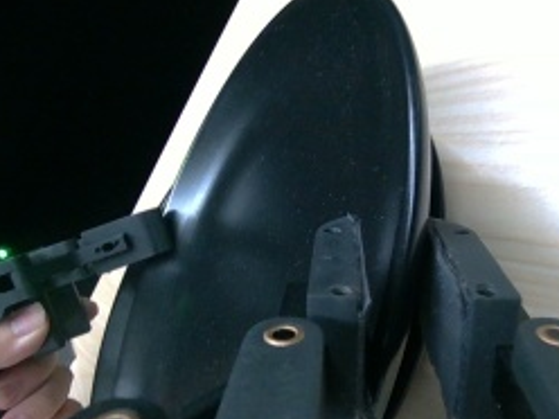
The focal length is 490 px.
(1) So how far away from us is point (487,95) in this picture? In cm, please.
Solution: Depth: 18.8 centimeters.
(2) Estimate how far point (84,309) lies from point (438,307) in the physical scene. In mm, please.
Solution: That's roughly 242 millimeters.
